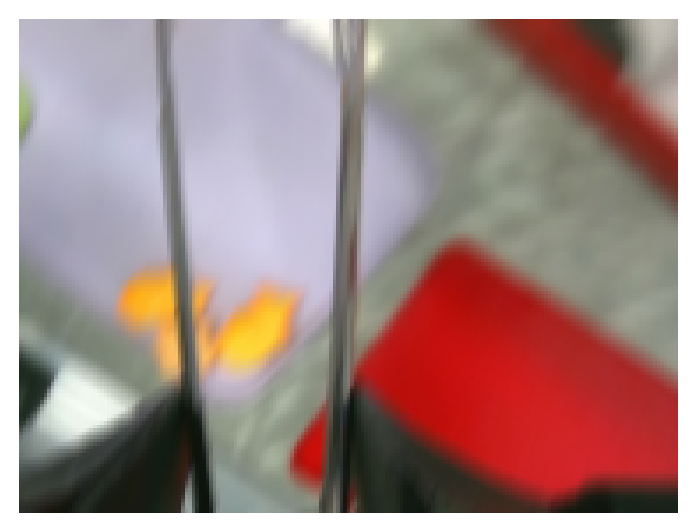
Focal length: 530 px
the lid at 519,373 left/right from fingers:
0.157 metres right.
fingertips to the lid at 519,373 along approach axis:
0.118 metres.
